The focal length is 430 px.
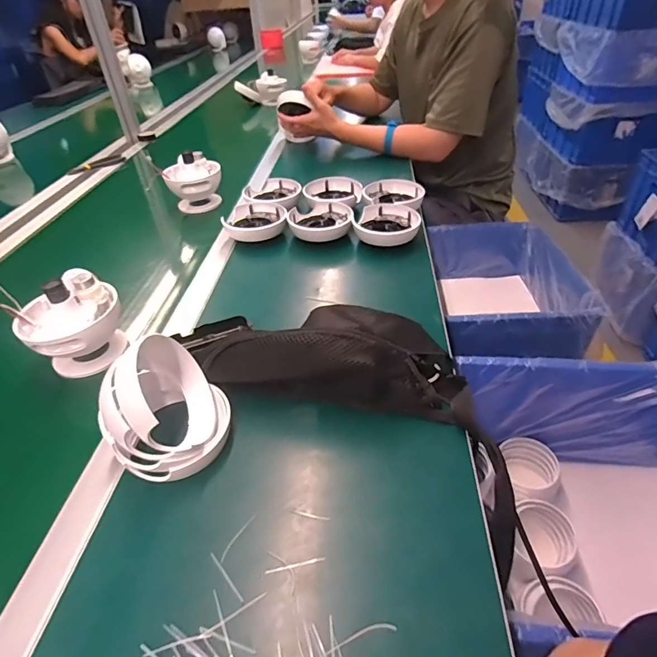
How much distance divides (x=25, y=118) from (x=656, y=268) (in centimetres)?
271.2

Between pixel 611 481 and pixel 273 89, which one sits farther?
pixel 273 89

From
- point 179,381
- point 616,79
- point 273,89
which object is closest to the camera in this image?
point 179,381

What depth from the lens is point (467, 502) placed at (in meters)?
0.389

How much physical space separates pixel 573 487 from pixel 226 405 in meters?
0.736

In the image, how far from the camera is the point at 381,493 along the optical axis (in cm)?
40.4

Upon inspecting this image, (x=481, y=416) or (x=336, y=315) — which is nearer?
(x=336, y=315)

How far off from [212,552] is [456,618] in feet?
0.660

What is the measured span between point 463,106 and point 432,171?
0.738ft

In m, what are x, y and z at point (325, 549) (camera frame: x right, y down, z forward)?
(-0.003, 0.187, 0.363)

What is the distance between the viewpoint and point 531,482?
861mm

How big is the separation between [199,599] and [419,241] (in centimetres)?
62.9

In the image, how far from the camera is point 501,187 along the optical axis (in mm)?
1229

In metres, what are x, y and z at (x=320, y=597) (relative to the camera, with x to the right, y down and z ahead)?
(-0.006, 0.208, 0.333)

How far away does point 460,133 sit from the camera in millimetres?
1040

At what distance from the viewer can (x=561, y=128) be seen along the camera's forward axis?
2290 mm

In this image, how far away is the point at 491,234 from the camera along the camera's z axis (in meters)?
1.188

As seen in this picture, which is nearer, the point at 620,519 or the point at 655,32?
the point at 620,519

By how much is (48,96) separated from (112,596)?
254.7cm

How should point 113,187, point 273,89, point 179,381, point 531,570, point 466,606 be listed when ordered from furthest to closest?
point 273,89 > point 113,187 > point 531,570 > point 179,381 > point 466,606

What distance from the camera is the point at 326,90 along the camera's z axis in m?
1.148

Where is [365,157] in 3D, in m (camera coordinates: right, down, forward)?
(0.099, -0.454, 1.143)

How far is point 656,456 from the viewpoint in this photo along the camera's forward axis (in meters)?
0.845
